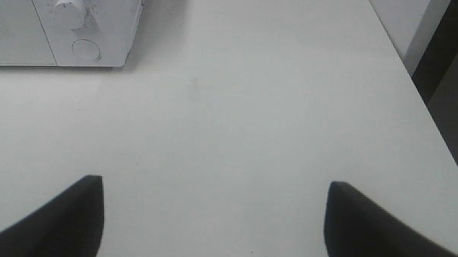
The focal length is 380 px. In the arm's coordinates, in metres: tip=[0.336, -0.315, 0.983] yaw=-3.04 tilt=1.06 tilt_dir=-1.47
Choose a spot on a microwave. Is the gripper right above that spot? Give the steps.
Microwave: pixel (61, 0)
Spot straight below the gripper: below the picture
Gap right in the picture ≈ -0.176 m
Gap up in the picture ≈ 0.326 m
Picture right, in the arm's axes = (cos(yaw), sin(yaw)) = (cos(-3.04), sin(-3.04)) = (-0.995, -0.101)
Picture up, in the arm's axes = (-sin(yaw), cos(yaw)) = (0.101, -0.995)
Move = gap right * picture right + gap up * picture up = -0.176 * (-0.995, -0.101) + 0.326 * (0.101, -0.995) = (0.208, -0.307) m
Target = tip + move = (0.336, -0.315) + (0.208, -0.307) = (0.544, -0.622) m
Distance to move = sqrt(0.208^2 + (-0.307)^2) = 0.371 m
Lined up (within 0.02 m)? 0.371 >= 0.02, so no
